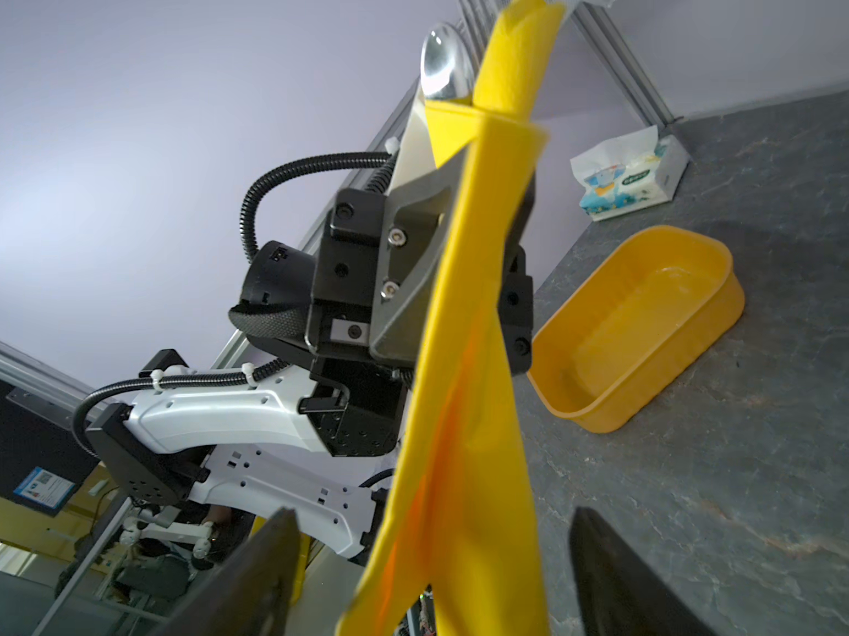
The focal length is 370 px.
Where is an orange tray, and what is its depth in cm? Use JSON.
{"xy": [661, 298], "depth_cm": 47.9}
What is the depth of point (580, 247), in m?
0.69
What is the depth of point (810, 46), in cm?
45.9
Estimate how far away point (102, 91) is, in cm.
53.6
